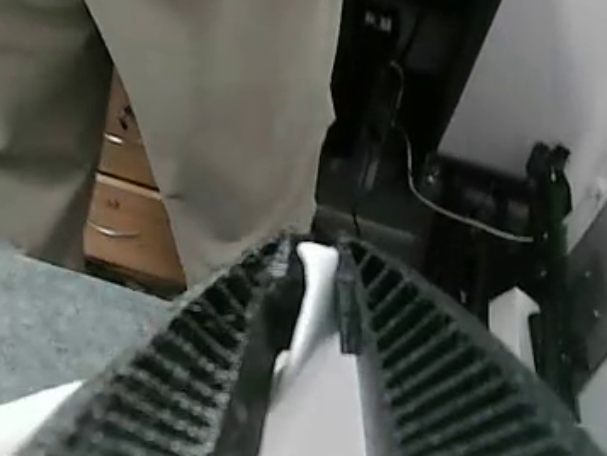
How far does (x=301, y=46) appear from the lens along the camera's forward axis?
610 mm

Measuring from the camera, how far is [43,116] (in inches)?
27.52

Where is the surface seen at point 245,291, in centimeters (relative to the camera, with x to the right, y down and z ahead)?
(-0.9, 1.0, 12.2)

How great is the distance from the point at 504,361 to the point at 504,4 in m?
1.398

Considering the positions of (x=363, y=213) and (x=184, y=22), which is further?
(x=363, y=213)

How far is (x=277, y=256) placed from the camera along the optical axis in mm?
130

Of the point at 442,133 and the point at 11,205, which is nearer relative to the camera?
the point at 11,205

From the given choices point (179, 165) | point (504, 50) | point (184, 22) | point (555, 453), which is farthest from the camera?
point (504, 50)

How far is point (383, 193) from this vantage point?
1.574 meters

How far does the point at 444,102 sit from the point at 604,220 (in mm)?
389

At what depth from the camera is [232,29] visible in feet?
1.888

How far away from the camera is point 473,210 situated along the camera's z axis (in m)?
1.534

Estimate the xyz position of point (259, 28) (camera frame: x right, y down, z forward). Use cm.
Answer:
(-3.4, -15.2, 57.9)

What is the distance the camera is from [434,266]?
4.657 ft

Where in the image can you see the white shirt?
[318, 267]

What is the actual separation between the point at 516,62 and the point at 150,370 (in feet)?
4.740

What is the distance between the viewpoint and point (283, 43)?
0.598 metres

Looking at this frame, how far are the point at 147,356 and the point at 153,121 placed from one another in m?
0.578
